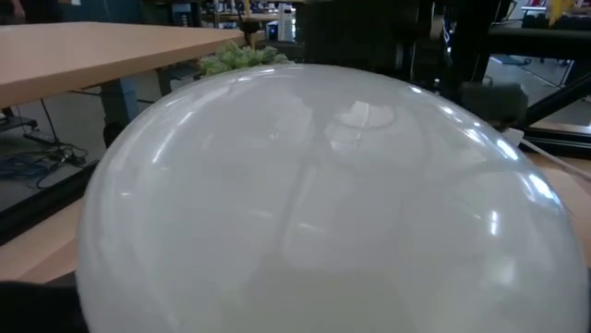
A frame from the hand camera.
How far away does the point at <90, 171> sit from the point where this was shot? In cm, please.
About 37.0cm.
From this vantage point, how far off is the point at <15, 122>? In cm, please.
About 251.0cm.
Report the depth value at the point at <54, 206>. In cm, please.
About 31.7cm.
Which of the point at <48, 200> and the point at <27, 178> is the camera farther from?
The point at <27, 178>.
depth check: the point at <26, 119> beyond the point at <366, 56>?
Yes.
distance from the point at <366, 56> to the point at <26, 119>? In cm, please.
About 334.1cm.
